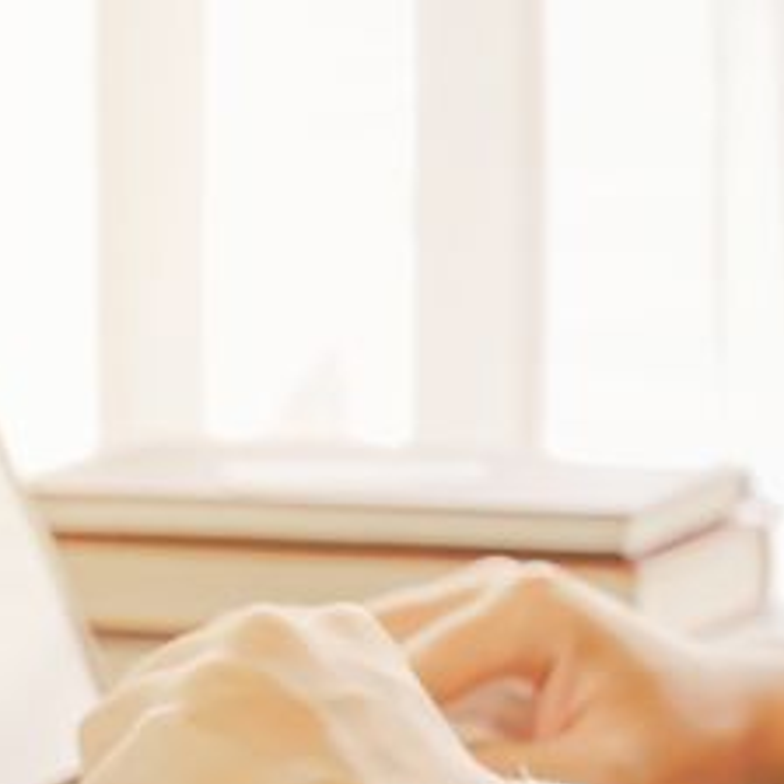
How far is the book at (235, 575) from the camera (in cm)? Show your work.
Opposite edges: (68, 584), (768, 571)
Real size ≈ 25.1 cm
Apparent size = √((768 - 68)² + (584 - 571)²) = 700 px
Focal length ≈ 5400 px
Depth = focal length · real size / apparent size = 5400 · 25.1 / 700 = 193.6 cm
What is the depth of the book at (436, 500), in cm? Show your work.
Opposite edges: (30, 482), (734, 514)
Real size ≈ 25.2 cm
Apparent size = √((734 - 30)² + (514 - 482)²) = 705 px
Depth = focal length · real size / apparent size = 5400 · 25.2 / 705 = 193.0 cm
